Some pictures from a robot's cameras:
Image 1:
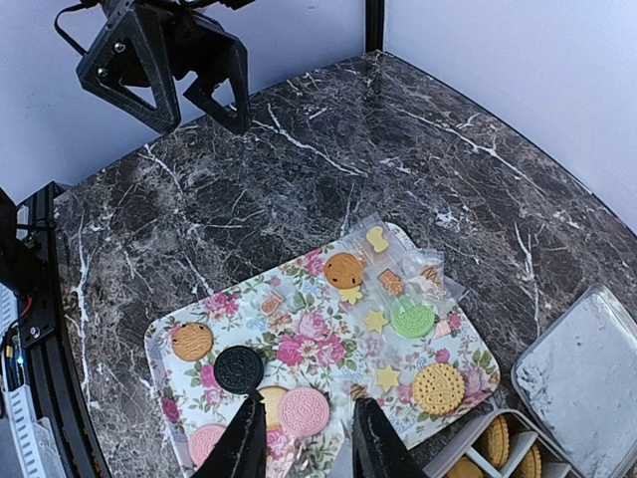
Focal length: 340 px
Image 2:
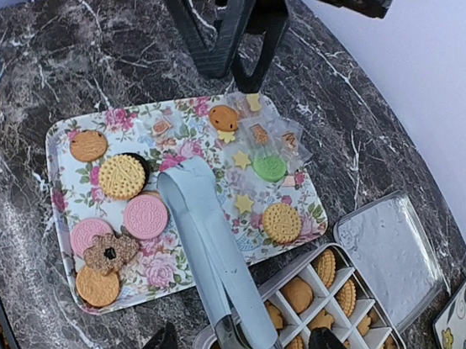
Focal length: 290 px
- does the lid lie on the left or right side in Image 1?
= right
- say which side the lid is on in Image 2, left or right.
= right
